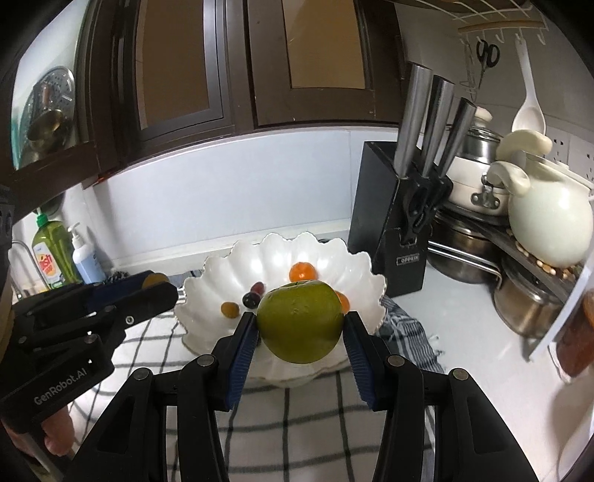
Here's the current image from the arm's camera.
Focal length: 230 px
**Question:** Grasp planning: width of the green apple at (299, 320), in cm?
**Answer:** around 4.5 cm

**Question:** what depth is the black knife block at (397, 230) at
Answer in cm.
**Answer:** around 30.0 cm

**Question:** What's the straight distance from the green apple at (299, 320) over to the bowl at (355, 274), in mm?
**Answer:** around 248 mm

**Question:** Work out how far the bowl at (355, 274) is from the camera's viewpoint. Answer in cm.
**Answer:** around 34.0 cm

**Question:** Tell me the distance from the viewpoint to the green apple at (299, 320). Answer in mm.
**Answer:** around 107 mm

